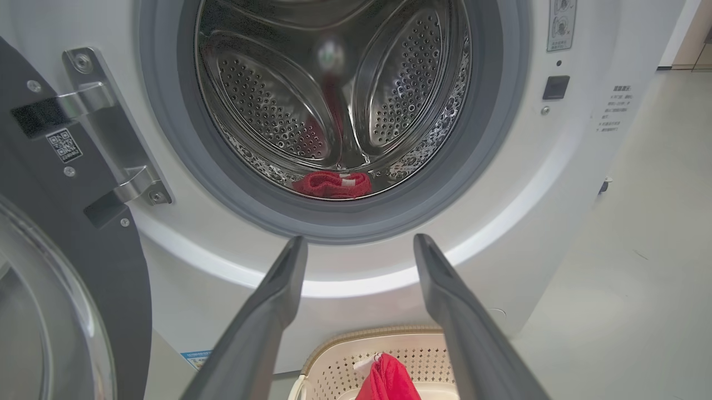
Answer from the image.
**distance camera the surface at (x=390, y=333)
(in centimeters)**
About 38.5 centimeters.

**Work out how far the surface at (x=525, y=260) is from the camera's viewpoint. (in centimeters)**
About 35.1 centimeters.

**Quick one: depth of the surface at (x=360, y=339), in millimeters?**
About 382 millimeters.

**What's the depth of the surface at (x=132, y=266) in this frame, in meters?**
About 0.213 meters.

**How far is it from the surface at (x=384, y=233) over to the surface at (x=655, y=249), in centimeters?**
About 82.6 centimeters.

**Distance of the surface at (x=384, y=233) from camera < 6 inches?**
No.

